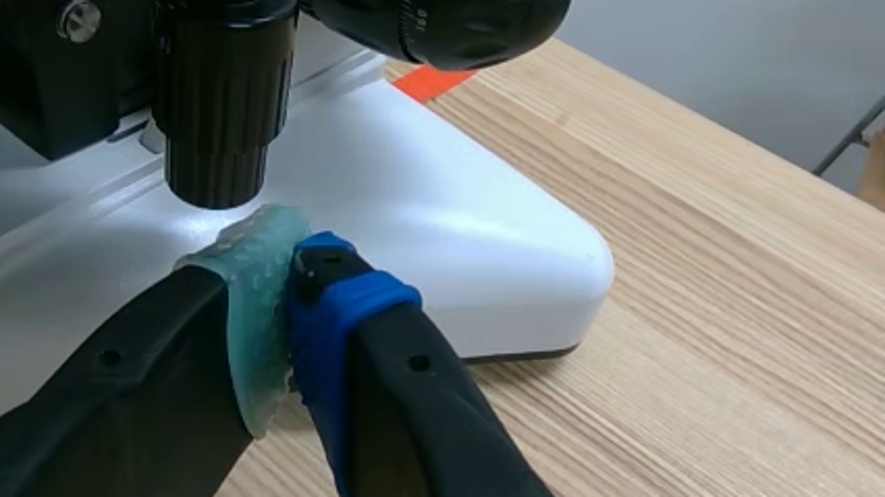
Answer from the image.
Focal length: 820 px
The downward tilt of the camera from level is 43 deg.
